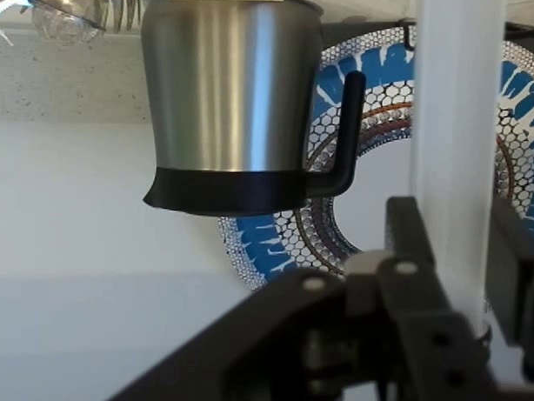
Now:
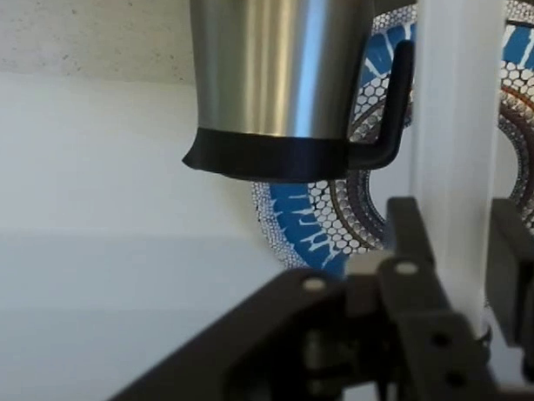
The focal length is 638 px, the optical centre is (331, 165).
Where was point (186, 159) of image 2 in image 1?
[147, 199]
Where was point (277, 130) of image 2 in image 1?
[232, 165]
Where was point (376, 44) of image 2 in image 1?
[328, 76]
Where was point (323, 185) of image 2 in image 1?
[289, 214]
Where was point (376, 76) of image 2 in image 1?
[331, 105]
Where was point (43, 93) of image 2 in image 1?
[7, 140]
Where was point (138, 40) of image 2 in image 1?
[100, 83]
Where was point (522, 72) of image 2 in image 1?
hidden
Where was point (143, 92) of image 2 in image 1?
[107, 133]
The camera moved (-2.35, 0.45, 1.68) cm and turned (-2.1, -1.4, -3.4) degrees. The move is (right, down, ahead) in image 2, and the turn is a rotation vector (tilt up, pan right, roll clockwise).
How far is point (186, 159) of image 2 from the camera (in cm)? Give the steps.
In image 1: (147, 199)
Lens distortion: small
With the camera's turn undone = (147, 199) rotated by (2.1, 1.4, 3.4) degrees = (163, 165)
Disparity in x = 163 − 186 = -23 px
Pixels from centre = 163 − 331 = -168 px
Depth = (focal length × move right − pixels from centre × move ahead) / disparity = (638 × (-2.35) − (-168) × 1.68) / (-23) = (-1499.3 − (-282.24)) / (-23) = -1217.06 / (-23) = 52.9 cm
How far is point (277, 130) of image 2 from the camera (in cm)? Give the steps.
In image 1: (232, 165)
Lens distortion: small
With the camera's turn undone = (232, 165) rotated by (2.1, 1.4, 3.4) degrees = (249, 136)
Disparity in x = 249 − 277 = -28 px
Pixels from centre = 249 − 331 = -82 px
Depth = (focal length × move right − pixels from centre × move ahead) / disparity = (638 × (-2.35) − (-82) × 1.68) / (-28) = (-1499.3 − (-137.76)) / (-28) = -1361.54 / (-28) = 48.6 cm
